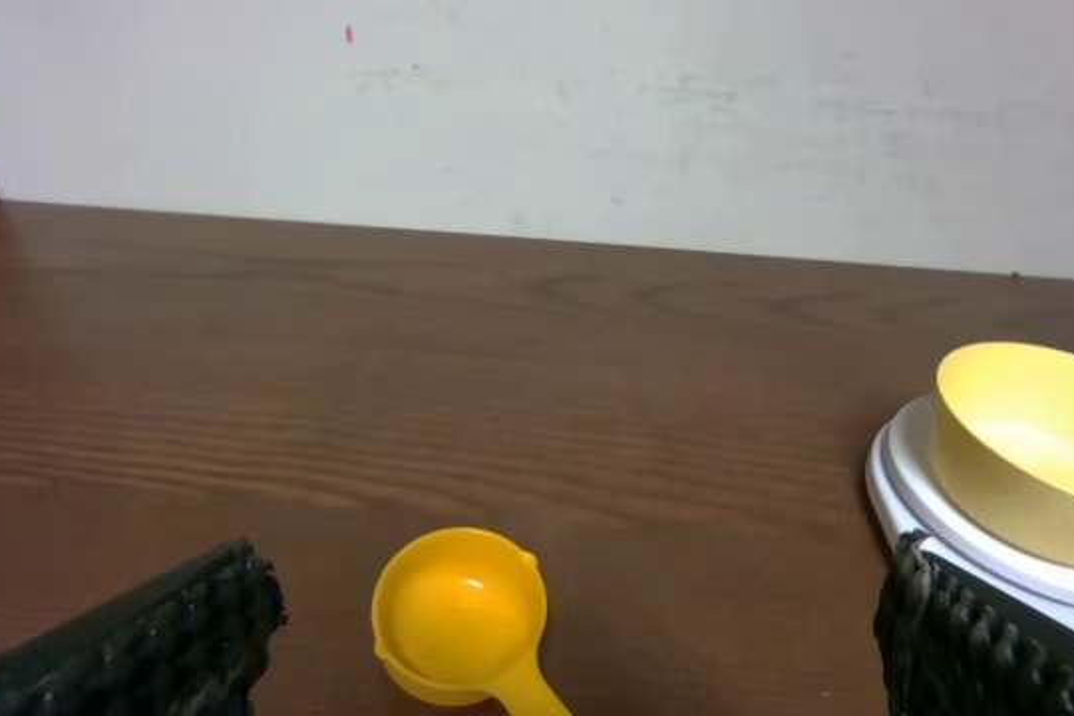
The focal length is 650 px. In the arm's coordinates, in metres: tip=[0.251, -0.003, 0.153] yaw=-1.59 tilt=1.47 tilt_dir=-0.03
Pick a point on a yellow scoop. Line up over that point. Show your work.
Yellow scoop: pixel (462, 599)
Going straight down, the gripper lands: below the image
Error right in the image ≈ -0.039 m
Error up in the image ≈ 0.110 m
Image right, in the arm's axes = (cos(yaw), sin(yaw)) = (cos(-1.59), sin(-1.59)) = (-0.019, -1.000)
Image up, in the arm's axes = (-sin(yaw), cos(yaw)) = (1.000, -0.019)
Move = error right × image right + error up × image up = -0.039 × (-0.019, -1.000) + 0.110 × (1.000, -0.019) = (0.111, 0.037) m
New position = tip + move = (0.251, -0.003) + (0.111, 0.037) = (0.362, 0.034) m
Distance to move = √(0.111² + 0.037²) = 0.117 m
Lined up already (within 0.02 m)? 0.117 ≥ 0.02, so no
